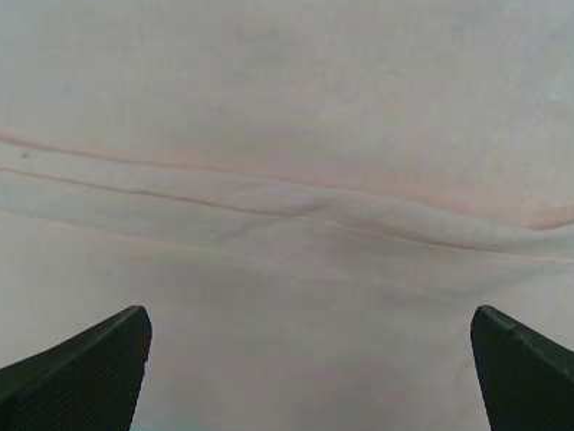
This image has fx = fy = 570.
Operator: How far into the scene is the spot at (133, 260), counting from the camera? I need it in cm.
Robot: 22.4
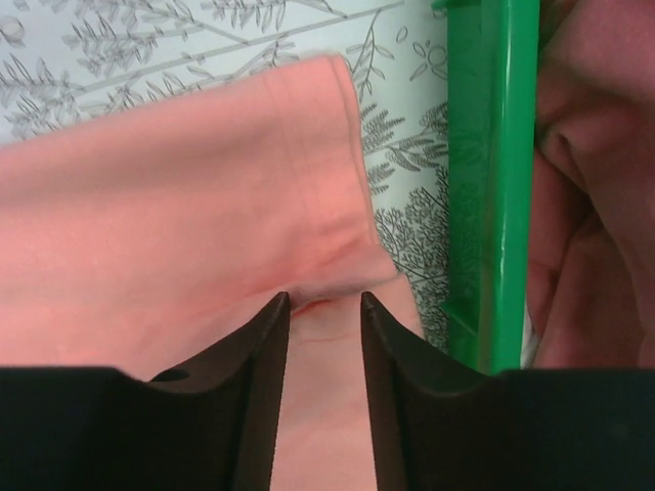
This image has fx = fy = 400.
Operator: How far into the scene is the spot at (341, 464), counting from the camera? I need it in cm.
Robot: 21.6
